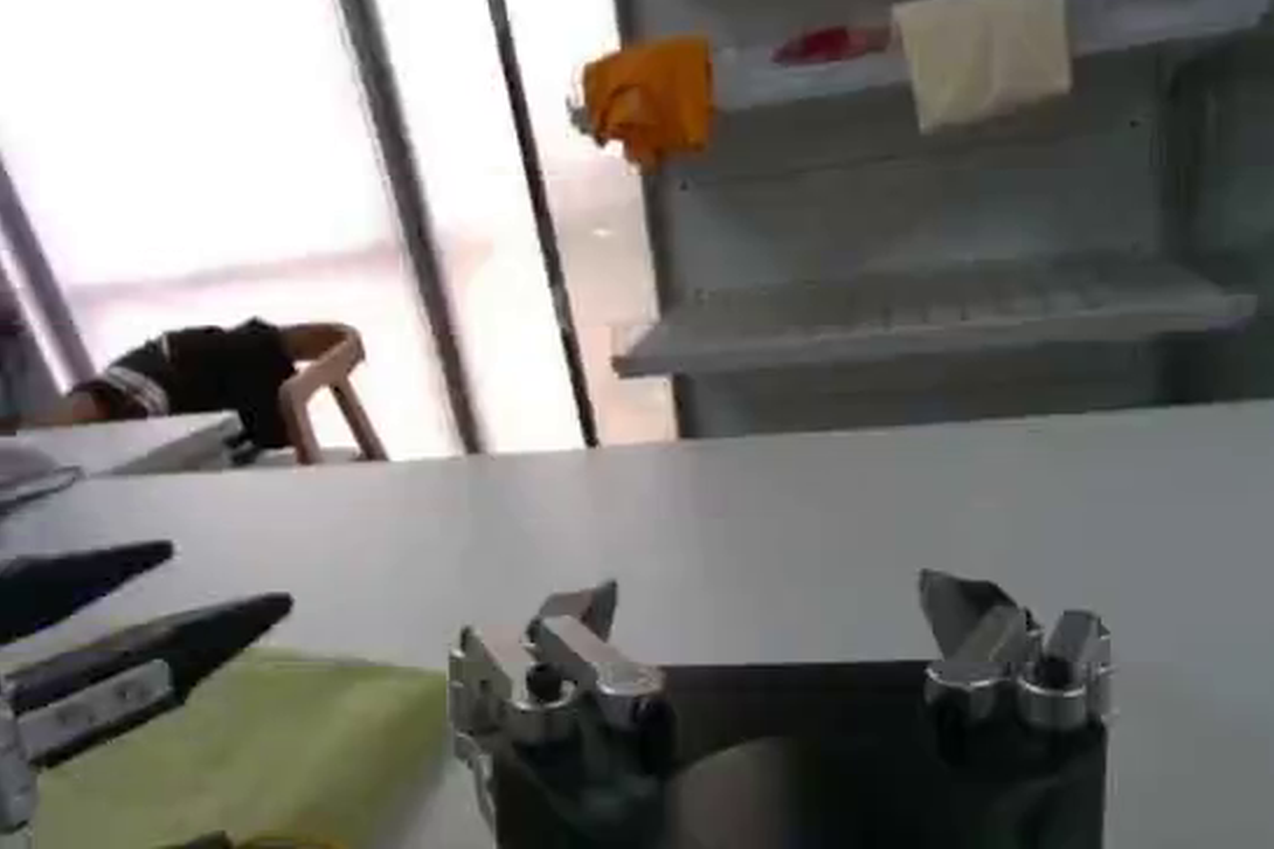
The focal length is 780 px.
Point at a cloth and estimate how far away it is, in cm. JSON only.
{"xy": [982, 33], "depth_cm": 96.2}
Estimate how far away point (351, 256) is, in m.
1.948
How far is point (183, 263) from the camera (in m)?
2.058
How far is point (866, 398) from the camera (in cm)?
152.5
